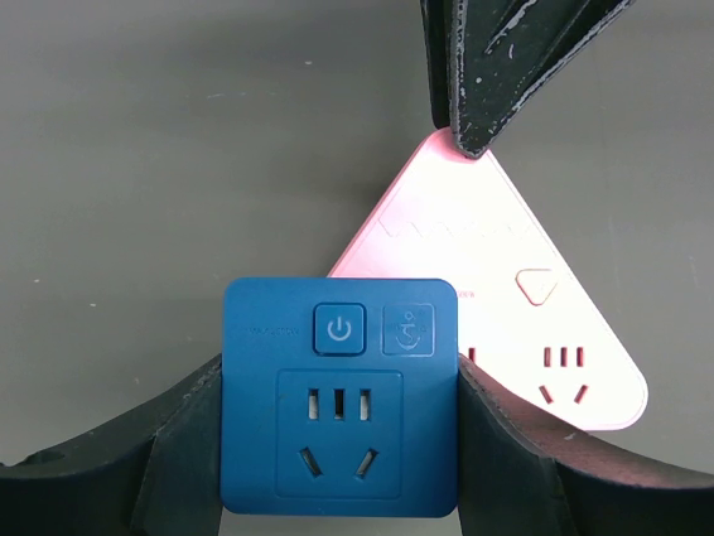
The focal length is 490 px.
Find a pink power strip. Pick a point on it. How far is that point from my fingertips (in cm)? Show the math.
Where the fingertips would meet: at (340, 367), depth ≈ 14.9 cm
Pink power strip: at (452, 221), depth ≈ 17.3 cm
Ahead = object depth - fingertip depth = 17.3 - 14.9 = 2.4 cm
Right of the fingertips ≈ 4.0 cm
Down from the fingertips ≈ -4.8 cm
Straight-line distance = sqrt(ahead^2 + right^2 + down^2) = sqrt(2.4^2 + 4.0^2 + (-4.8)^2) = 6.7 cm
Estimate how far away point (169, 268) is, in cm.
20.5
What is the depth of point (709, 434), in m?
0.209
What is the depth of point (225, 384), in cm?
12.4
